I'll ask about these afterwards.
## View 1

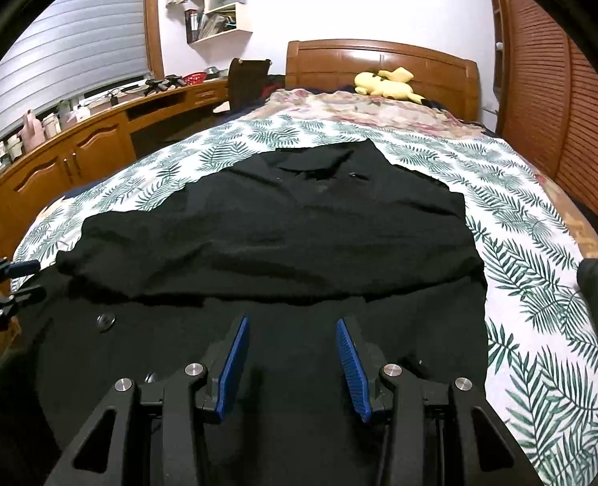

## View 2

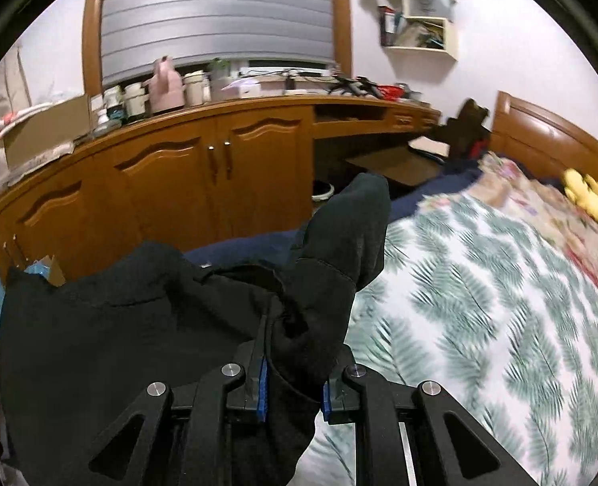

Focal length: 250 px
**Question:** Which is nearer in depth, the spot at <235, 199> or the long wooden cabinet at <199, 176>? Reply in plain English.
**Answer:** The long wooden cabinet at <199, 176> is in front.

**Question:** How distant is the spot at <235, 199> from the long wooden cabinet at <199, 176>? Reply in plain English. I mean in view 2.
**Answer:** They're about 16.3cm apart.

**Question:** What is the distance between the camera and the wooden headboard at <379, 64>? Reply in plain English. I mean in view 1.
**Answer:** Somewhere near 137.0cm.

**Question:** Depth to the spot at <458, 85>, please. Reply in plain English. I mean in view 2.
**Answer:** Roughly 111.7cm from the viewpoint.

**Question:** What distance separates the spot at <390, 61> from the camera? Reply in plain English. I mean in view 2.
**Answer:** 132.1cm.

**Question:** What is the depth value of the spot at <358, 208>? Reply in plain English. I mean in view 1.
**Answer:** It's roughly 31.4cm from the lens.

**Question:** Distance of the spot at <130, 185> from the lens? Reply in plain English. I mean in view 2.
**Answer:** Somewhere near 57.1cm.

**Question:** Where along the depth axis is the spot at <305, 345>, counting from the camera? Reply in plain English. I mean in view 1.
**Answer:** That's 17.3cm.

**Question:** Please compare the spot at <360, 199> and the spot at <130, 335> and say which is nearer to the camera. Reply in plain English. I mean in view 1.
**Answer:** That's the spot at <130, 335>.

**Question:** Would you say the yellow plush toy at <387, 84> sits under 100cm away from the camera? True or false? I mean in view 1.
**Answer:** False.

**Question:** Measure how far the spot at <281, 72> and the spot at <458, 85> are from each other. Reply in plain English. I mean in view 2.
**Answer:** Roughly 115.0cm in a straight line.

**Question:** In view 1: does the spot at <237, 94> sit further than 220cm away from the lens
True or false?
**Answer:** False.

